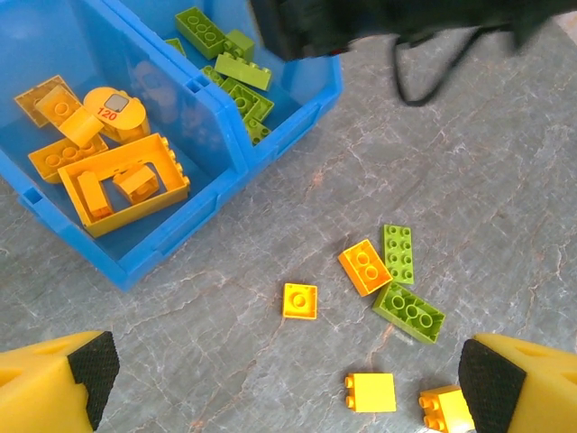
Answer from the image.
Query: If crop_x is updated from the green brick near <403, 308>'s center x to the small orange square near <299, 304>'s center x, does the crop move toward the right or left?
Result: Left.
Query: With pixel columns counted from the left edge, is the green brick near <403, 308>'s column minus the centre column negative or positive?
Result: Positive.
